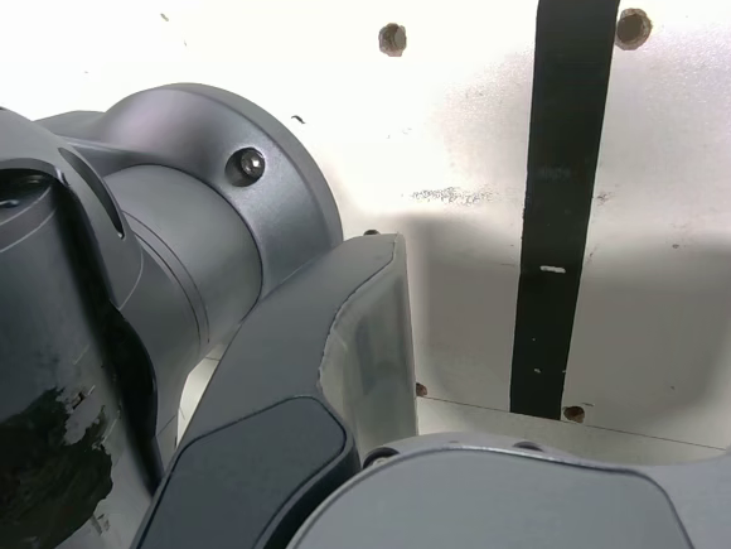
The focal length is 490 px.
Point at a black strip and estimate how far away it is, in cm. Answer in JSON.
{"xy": [575, 18], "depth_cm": 12.6}
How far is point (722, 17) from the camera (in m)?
0.118
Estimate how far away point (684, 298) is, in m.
0.157
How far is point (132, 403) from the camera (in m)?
0.125
